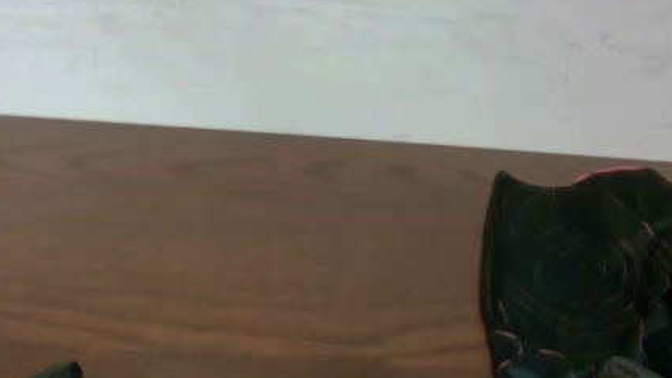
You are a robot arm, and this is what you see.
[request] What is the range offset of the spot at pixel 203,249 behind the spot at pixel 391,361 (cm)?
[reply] 8.6 cm
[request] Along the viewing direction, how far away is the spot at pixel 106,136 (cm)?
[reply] 56.9 cm
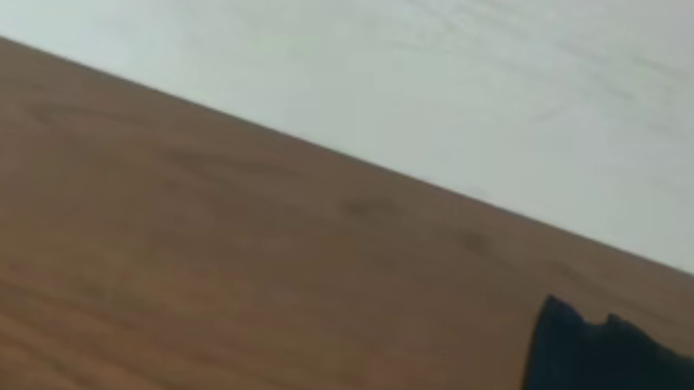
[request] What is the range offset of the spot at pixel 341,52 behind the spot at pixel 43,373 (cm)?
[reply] 27.4 cm
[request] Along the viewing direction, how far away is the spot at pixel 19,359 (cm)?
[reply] 31.3 cm
